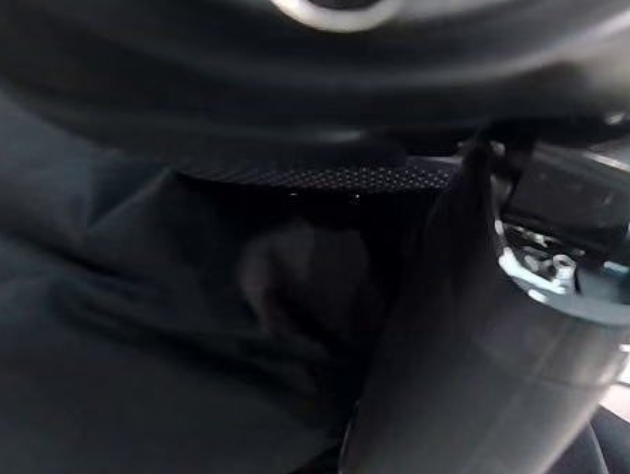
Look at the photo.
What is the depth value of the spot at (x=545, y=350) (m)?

0.056 meters, roughly.

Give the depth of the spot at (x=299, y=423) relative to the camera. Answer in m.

0.092 meters, roughly.

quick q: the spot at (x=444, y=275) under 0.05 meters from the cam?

no

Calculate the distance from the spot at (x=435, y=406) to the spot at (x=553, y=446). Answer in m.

My estimate is 0.021 meters.

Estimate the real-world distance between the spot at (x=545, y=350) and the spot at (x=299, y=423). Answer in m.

About 0.056 meters.

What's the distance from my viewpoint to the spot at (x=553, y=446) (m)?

0.065 meters from the camera.

